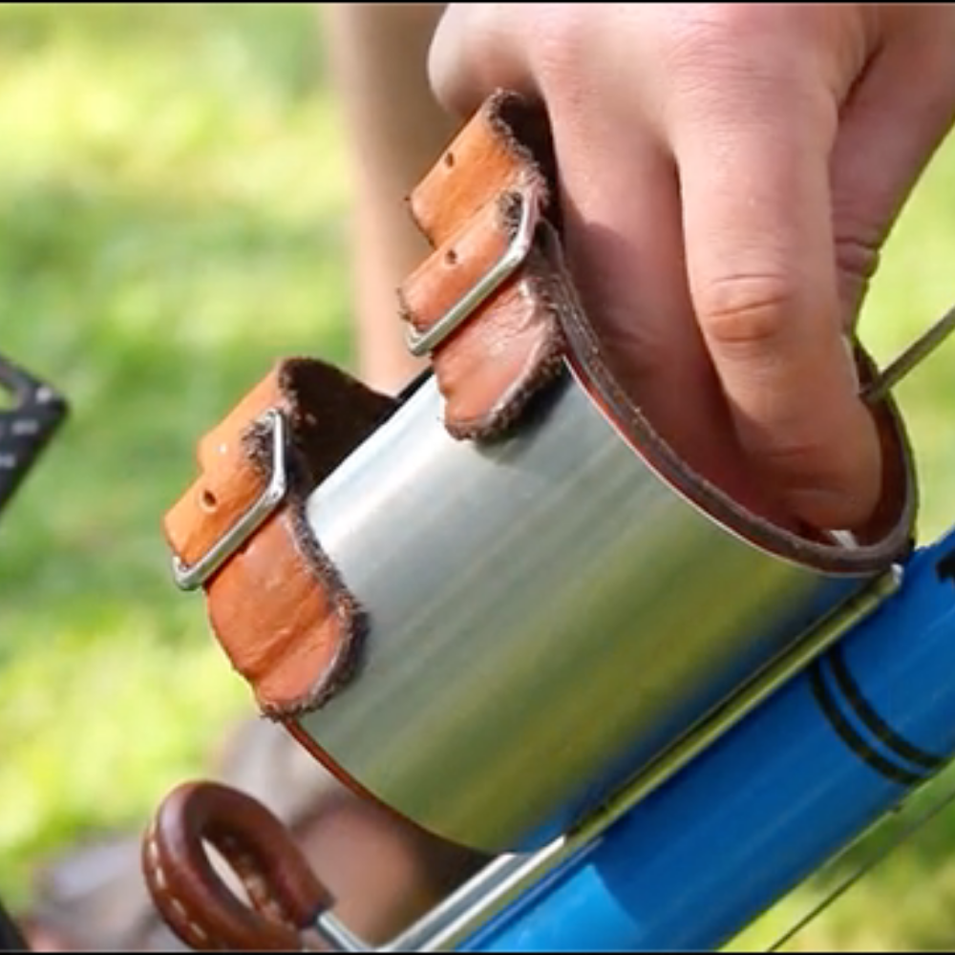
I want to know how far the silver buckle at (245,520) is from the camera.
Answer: about 49.1 centimetres
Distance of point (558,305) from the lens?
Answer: about 46.3 centimetres
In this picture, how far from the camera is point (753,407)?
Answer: about 46.9 centimetres
